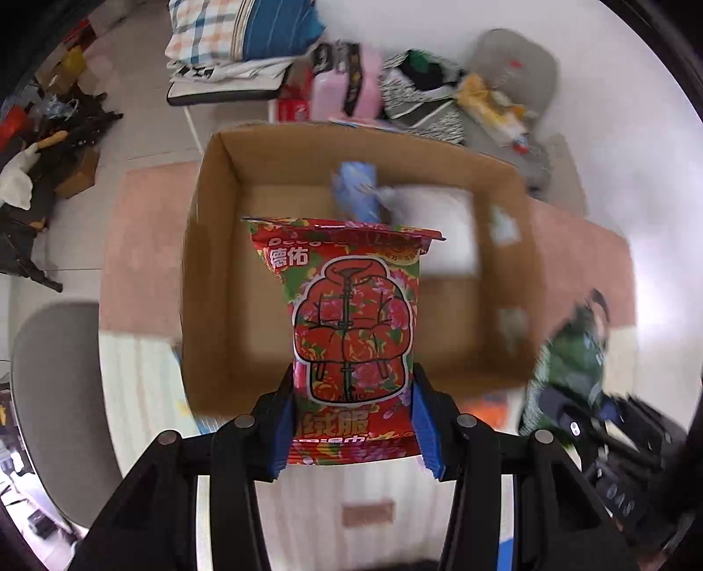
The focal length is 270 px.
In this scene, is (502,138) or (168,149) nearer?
(502,138)

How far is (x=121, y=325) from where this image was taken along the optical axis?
10.34 inches

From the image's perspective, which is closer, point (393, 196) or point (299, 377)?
point (299, 377)

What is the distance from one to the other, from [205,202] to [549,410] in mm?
318

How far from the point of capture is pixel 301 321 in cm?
11.0

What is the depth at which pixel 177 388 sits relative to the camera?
0.893ft

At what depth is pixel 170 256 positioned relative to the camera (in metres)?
0.284

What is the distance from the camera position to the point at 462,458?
65 millimetres

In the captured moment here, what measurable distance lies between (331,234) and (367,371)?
0.195 feet

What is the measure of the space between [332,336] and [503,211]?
307 millimetres

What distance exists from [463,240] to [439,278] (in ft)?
0.225

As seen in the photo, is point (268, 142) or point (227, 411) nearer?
point (227, 411)

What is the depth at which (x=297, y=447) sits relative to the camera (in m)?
0.110

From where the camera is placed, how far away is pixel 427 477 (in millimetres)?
319

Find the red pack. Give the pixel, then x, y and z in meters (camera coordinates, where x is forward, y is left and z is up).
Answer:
(352, 325), at (0.112, 0.000, -0.012)

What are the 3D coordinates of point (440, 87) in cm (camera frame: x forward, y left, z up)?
(73.5, -32.3, 77.8)

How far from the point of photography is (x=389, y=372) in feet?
0.368

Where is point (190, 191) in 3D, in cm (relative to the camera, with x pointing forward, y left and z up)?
(29.2, 21.6, 14.1)
